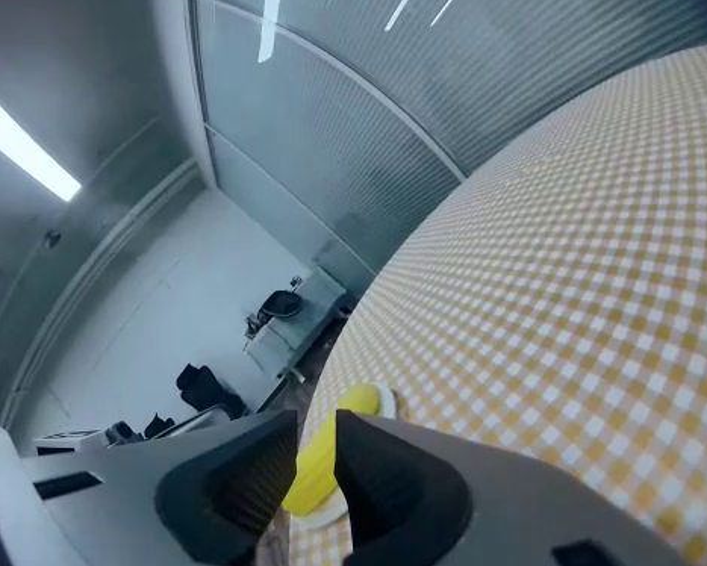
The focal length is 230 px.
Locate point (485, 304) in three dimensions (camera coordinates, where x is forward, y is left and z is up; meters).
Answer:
(0.240, -0.145, -0.022)

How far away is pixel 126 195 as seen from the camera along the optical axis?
6.247 ft

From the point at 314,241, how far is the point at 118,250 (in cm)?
228.5

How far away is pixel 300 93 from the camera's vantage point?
937 millimetres

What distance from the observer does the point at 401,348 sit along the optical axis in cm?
30.1

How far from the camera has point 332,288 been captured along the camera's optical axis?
2.555m

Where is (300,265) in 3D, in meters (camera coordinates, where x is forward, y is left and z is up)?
(2.779, 0.651, 0.221)

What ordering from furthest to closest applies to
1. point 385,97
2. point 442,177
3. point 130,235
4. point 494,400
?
1. point 130,235
2. point 442,177
3. point 385,97
4. point 494,400

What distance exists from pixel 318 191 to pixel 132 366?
9.527 ft

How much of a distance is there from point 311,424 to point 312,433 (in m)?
0.023

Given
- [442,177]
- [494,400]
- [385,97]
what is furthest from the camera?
[442,177]

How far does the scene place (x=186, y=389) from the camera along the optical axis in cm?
192.9

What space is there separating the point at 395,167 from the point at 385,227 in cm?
43.9

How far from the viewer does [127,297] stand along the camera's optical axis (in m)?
1.980

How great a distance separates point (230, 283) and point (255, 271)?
331mm

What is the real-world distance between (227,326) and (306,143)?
2.157 meters

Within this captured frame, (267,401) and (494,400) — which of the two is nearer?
(494,400)

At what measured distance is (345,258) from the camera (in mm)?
2042

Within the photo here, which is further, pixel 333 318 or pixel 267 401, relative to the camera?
pixel 333 318

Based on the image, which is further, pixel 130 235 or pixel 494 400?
pixel 130 235

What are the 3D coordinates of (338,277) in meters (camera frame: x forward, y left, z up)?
(2.498, 0.163, 0.059)

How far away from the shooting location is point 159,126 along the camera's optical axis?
171.0cm

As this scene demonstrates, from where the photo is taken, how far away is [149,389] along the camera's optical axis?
1.886 m
